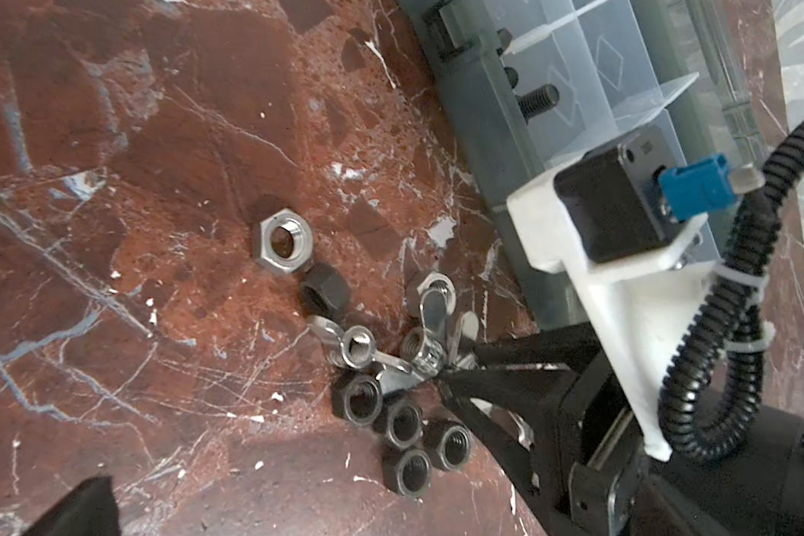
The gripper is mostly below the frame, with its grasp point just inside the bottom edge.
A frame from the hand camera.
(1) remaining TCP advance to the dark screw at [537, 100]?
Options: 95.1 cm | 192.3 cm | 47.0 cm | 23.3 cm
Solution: 23.3 cm
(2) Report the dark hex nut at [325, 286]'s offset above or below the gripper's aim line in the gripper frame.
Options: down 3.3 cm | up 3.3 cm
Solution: down 3.3 cm
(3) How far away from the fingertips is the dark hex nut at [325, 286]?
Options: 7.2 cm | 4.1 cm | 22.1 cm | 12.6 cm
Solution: 12.6 cm
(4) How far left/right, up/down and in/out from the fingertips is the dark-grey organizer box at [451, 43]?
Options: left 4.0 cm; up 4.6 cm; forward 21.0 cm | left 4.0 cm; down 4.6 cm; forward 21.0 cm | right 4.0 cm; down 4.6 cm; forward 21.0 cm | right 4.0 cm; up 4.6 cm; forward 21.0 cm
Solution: right 4.0 cm; up 4.6 cm; forward 21.0 cm
